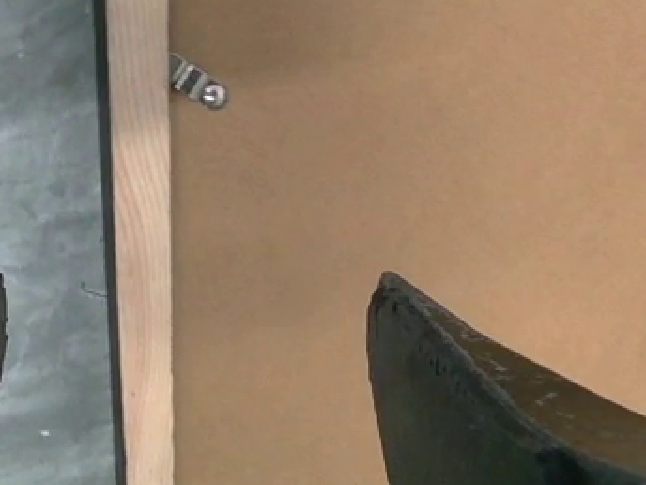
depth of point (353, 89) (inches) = 9.5
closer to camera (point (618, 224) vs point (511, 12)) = point (511, 12)
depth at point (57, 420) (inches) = 9.9
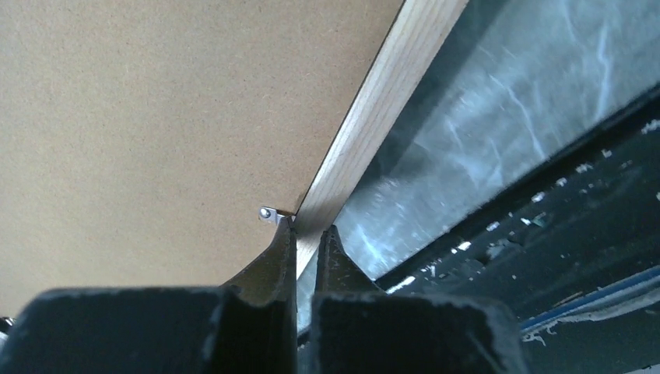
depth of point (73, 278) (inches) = 9.3
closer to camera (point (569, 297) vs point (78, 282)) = point (569, 297)
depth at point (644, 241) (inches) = 5.4
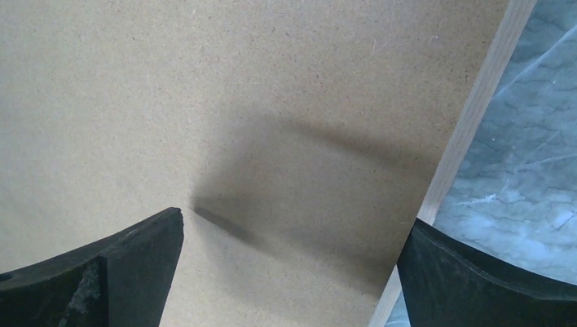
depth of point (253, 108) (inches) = 5.1
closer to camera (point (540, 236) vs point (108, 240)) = point (108, 240)
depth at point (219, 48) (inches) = 5.0
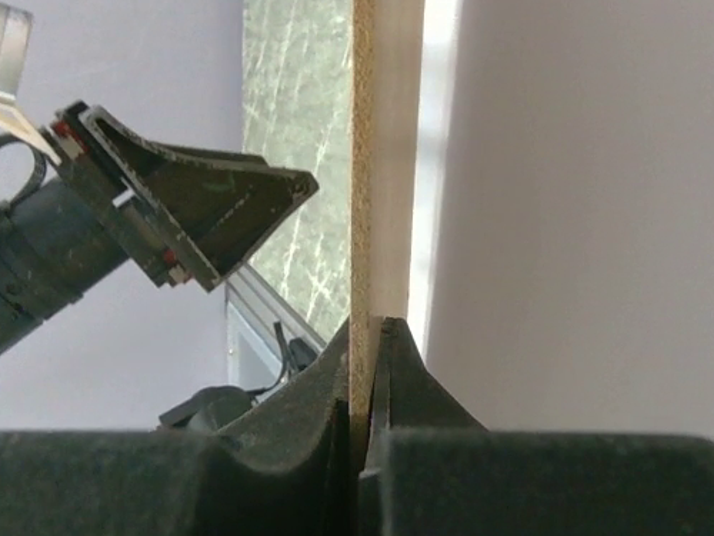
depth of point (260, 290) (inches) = 27.9
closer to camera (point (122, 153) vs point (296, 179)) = point (122, 153)
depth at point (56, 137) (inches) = 11.6
